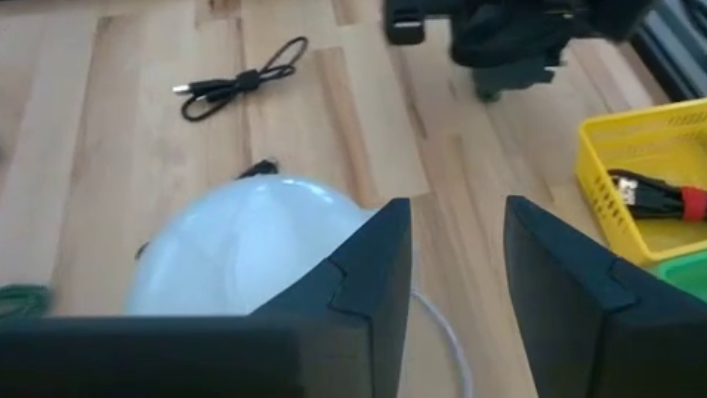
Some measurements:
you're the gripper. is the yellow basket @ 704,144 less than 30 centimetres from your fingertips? no
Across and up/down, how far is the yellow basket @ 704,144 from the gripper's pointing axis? 24.1 centimetres to the right and 9.9 centimetres down
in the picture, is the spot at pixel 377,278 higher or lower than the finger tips lower
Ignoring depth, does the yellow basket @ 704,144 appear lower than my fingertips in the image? no
